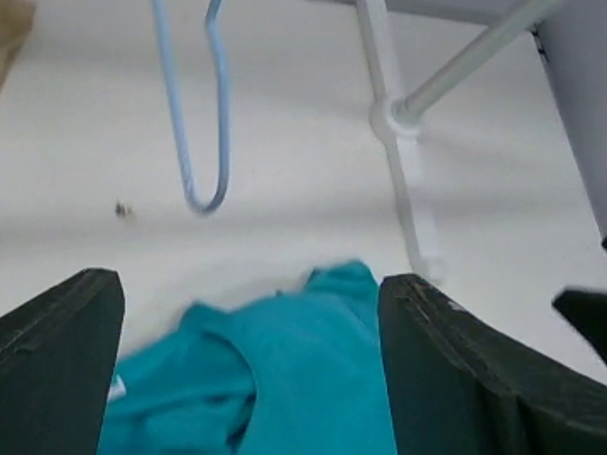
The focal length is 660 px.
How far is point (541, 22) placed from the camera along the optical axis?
0.996m

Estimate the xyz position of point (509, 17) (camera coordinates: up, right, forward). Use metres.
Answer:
(0.183, 0.179, 0.578)

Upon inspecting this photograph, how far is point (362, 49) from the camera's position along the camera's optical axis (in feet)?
2.560

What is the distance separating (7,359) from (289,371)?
0.455 metres

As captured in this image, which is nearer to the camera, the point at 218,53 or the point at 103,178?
the point at 103,178

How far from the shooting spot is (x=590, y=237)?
0.860m

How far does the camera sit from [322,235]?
2.189 feet

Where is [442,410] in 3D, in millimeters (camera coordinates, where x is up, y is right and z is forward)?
(-27, 20, 100)

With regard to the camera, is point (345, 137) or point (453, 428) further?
point (345, 137)

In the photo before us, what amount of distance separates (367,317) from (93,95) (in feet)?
1.064

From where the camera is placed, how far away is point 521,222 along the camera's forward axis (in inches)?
31.88

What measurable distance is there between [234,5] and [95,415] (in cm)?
64.4

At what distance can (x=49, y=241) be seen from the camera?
0.539 metres

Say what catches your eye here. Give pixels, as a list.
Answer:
- light-blue wire hanger [207, 207]

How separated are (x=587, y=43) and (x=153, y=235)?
27.10 inches

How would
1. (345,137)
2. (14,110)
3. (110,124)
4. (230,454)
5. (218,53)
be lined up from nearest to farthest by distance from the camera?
(230,454) < (14,110) < (110,124) < (218,53) < (345,137)

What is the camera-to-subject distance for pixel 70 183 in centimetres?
56.3

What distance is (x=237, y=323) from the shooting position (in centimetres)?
53.2
